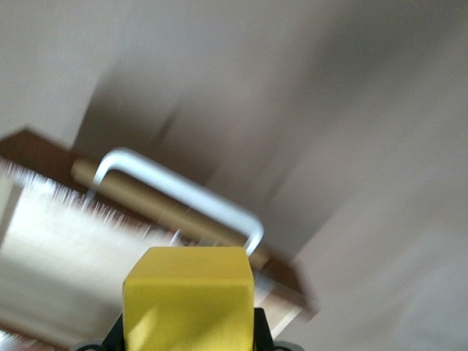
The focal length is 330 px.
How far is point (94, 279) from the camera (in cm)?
39.0
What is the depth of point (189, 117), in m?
0.407
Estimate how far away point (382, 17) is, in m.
0.351
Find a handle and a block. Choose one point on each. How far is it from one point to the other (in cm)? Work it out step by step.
Handle: at (181, 192), depth ≈ 28.8 cm
Block: at (188, 322), depth ≈ 13.0 cm
Difference across the image ≈ 6.1 cm
Depth difference = 28.8 - 13.0 = 15.8 cm
Distance = sqrt(difference across the image^2 + depth difference^2) = sqrt(6.1^2 + 15.8^2) = 16.9 cm
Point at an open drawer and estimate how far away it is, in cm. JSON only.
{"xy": [62, 256], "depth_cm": 37.2}
